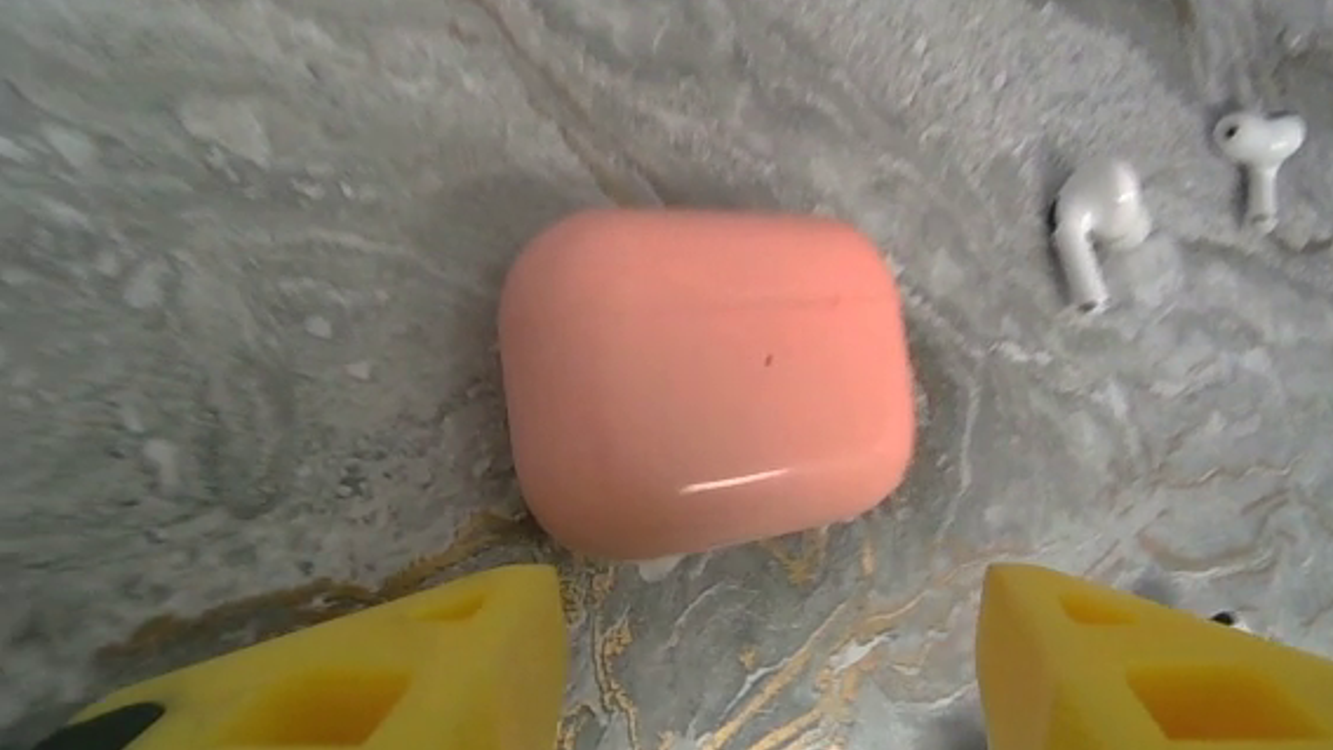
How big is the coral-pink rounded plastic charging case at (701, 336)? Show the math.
Physical span: about 4.3 cm
Endpoints: (685, 212), (730, 545)
Apparent span = sqrt((730 - 685)^2 + (545 - 212)^2) = 336 px
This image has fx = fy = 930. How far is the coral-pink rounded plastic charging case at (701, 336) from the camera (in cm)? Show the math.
Distance = focal length * physical span / apparent span = 930 * 4.3 / 336 = 11.9 cm
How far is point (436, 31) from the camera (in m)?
0.13
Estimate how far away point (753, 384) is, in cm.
11.7
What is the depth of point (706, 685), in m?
0.13
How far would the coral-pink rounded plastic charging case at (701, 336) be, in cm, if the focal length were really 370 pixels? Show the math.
Distance = focal length * physical span / apparent span = 370 * 4.3 / 336 = 4.7 cm
